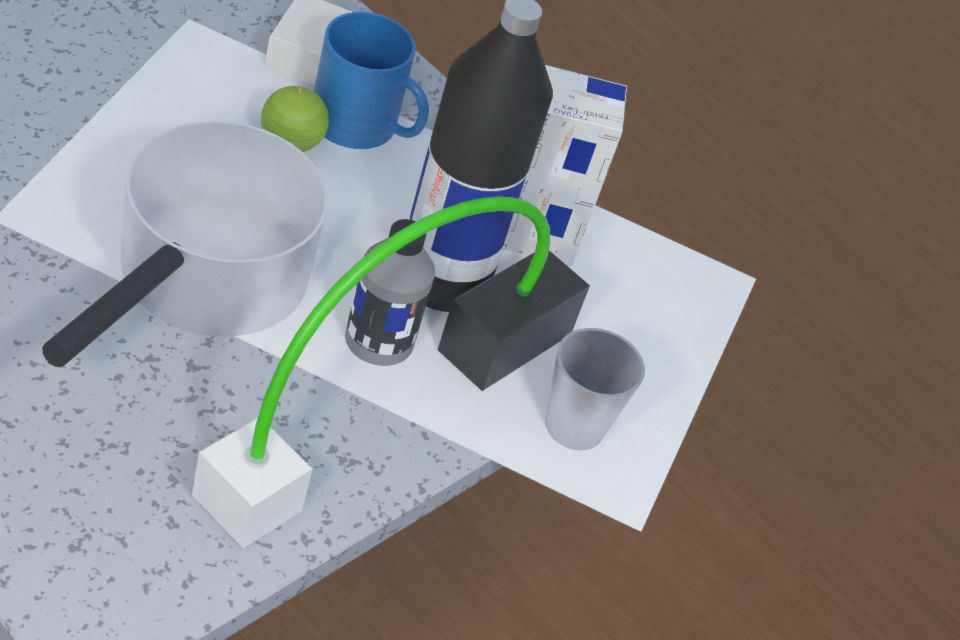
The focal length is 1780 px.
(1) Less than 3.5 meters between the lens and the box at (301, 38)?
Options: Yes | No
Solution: Yes
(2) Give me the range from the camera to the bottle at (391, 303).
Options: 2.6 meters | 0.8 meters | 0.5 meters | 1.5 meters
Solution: 1.5 meters
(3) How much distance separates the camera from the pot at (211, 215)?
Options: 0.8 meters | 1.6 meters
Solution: 1.6 meters
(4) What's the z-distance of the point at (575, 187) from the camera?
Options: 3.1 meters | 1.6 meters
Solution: 1.6 meters
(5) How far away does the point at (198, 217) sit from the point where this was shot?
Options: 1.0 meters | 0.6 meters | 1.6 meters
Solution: 1.6 meters
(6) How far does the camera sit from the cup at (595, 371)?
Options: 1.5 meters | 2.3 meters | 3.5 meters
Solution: 1.5 meters
